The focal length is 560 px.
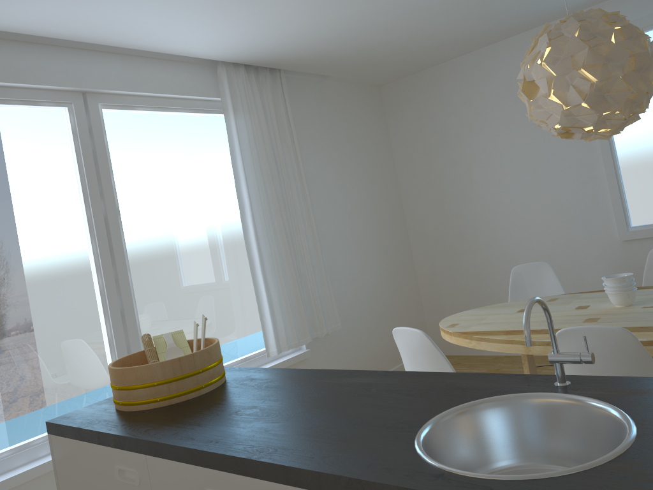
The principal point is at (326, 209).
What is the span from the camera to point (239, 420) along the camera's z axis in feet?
4.87

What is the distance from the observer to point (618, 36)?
255cm

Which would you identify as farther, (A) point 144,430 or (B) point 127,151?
(B) point 127,151

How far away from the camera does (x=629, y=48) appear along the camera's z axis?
251 centimetres

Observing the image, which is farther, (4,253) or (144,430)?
(4,253)

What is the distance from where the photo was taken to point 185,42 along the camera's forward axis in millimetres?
3500

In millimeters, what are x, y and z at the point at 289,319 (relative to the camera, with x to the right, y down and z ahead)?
(-266, 782, 4018)

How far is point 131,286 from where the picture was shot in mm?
3362

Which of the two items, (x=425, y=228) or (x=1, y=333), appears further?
(x=425, y=228)

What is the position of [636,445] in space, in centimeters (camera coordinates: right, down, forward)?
(51, 39, 94)

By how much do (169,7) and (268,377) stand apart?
205 centimetres

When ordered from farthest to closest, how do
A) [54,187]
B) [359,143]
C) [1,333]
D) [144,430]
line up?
[359,143] > [54,187] > [1,333] > [144,430]

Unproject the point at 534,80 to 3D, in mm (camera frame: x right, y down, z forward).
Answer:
(1004, -622, 2729)

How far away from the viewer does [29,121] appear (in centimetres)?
309

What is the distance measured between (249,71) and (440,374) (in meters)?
3.19

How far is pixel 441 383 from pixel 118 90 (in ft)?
9.10

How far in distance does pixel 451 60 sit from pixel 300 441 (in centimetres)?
445

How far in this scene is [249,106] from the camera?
4.14 m

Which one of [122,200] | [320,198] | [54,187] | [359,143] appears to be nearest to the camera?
[54,187]

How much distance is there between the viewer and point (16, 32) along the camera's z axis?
2932mm

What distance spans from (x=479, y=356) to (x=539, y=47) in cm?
325

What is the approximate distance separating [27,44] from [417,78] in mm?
3396

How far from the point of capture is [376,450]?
112 centimetres
